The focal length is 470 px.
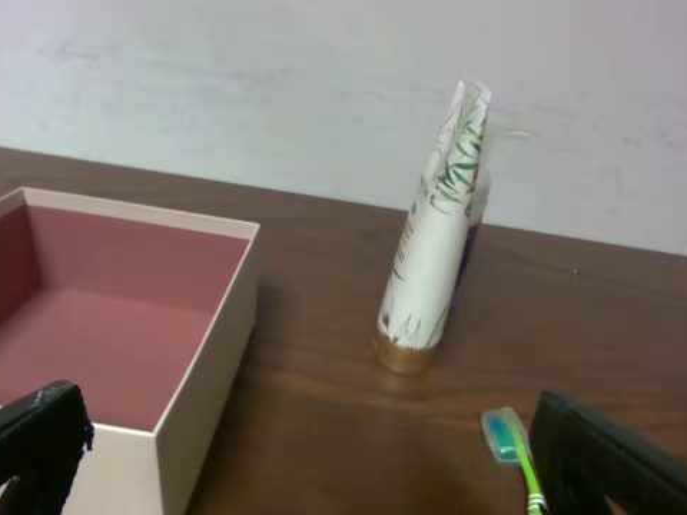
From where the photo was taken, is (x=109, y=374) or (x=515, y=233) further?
(x=515, y=233)

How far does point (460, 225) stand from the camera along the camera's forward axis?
285 mm

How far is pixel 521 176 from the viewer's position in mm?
589

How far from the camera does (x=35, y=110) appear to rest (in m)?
0.600

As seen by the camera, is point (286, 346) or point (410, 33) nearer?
point (286, 346)

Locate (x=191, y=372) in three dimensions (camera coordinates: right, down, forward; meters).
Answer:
(-0.069, 0.052, 0.203)

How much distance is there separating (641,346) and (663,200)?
24.4 cm

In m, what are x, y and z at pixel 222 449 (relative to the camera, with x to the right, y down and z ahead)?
(-0.073, 0.115, 0.272)

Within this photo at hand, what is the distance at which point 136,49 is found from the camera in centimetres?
55.0

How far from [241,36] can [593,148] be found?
43.2cm

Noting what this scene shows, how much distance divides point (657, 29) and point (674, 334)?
309mm

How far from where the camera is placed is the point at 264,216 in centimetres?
54.5

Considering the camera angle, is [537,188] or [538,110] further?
[537,188]

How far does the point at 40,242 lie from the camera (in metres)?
0.352

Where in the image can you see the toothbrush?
(520, 457)

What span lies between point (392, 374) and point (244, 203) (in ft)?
1.005

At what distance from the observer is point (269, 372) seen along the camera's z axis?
33.3cm

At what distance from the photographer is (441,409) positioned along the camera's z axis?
32.9 centimetres
